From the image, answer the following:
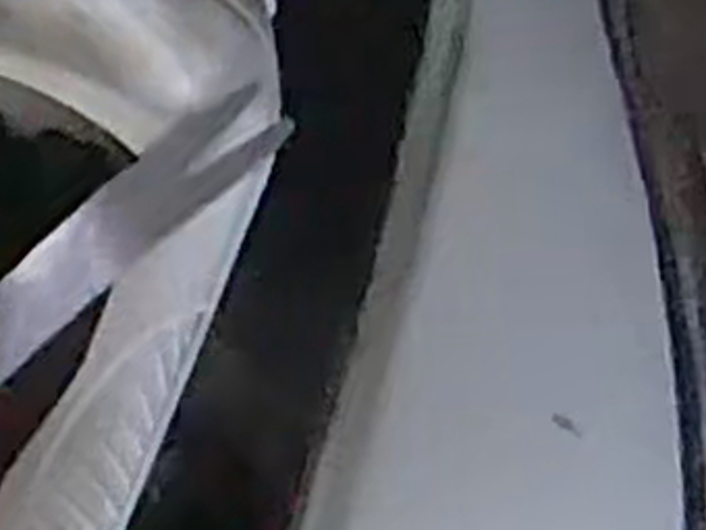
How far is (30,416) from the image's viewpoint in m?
0.37

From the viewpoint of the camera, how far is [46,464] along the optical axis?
37.3cm

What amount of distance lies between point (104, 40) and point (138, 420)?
3.87 inches

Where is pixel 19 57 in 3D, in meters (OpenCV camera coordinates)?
(-0.085, -0.053, 0.387)

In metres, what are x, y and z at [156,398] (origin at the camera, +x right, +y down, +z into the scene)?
(-0.051, 0.034, 0.398)

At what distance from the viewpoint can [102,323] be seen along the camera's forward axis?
37.9 centimetres

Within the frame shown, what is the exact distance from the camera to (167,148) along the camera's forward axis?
382 mm

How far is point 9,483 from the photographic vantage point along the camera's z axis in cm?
36.6

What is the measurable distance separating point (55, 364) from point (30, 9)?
0.311ft

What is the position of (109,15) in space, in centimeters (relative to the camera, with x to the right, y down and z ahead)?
(-6.4, -6.5, 39.9)

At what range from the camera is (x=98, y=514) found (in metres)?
0.39

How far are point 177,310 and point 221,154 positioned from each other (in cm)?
4.2

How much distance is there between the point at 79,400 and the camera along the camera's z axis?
378 millimetres

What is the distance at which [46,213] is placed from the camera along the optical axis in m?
0.47

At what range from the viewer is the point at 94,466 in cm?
38.4
